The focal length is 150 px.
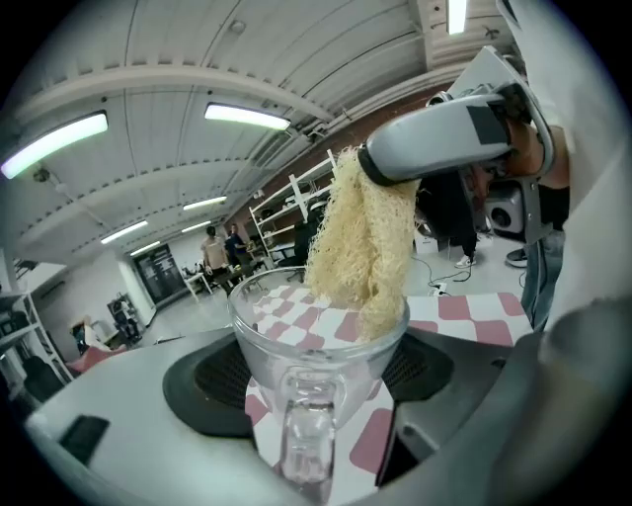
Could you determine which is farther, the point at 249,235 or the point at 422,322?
the point at 249,235

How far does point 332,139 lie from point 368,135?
2.539ft

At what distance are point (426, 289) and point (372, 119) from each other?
2917 millimetres

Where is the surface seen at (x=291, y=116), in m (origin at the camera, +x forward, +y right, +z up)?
(2.103, -0.452, 2.459)

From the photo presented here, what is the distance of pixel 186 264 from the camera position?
15.481ft

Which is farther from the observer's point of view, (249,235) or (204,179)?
(249,235)

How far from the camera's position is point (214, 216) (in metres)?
5.185

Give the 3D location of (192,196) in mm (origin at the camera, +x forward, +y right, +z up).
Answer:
(3340, -3535, 1603)

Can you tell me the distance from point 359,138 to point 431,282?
2.707m

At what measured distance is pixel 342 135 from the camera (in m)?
2.506

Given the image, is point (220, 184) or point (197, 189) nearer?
point (197, 189)

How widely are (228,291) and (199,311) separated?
147.1 cm

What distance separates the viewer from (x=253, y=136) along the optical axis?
2.297 meters

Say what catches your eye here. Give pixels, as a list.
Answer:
- clear glass cup [318, 337]
- pale yellow loofah scrubber [364, 248]

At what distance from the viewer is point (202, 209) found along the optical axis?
4483 millimetres

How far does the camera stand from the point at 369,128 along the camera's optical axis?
7.161ft

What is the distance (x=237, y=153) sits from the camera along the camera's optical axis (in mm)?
2605

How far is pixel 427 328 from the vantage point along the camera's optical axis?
0.751 feet
